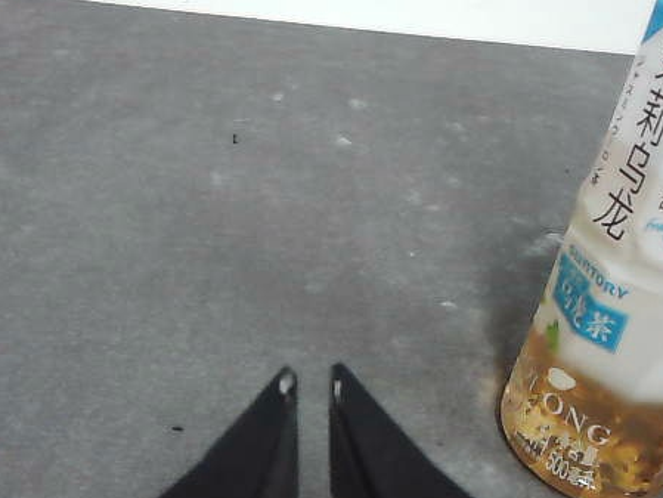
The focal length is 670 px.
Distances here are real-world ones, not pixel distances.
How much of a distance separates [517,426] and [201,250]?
177 millimetres

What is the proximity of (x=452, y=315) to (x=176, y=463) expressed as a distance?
0.499 ft

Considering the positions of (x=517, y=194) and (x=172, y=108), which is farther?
(x=172, y=108)

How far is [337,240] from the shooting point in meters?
0.374

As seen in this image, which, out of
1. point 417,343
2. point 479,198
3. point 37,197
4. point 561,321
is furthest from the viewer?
point 479,198

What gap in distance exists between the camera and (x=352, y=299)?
1.092 ft

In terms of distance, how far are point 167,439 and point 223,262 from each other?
0.112 meters

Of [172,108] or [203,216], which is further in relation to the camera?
[172,108]

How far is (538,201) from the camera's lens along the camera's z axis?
0.437 metres

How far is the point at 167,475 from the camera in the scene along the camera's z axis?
24.0cm

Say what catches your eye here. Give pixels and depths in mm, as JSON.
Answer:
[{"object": "pale tea bottle", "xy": [657, 271], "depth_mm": 203}]

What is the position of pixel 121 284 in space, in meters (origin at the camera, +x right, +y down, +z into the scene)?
(-0.100, 0.017, 0.320)

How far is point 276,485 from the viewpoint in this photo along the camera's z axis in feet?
0.305

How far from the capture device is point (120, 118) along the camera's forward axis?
1.508ft

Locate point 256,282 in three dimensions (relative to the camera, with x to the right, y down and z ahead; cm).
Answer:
(-3.8, 1.7, 33.4)

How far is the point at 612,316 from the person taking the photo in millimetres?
216

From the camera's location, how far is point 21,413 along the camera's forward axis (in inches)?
9.94

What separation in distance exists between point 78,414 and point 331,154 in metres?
0.257
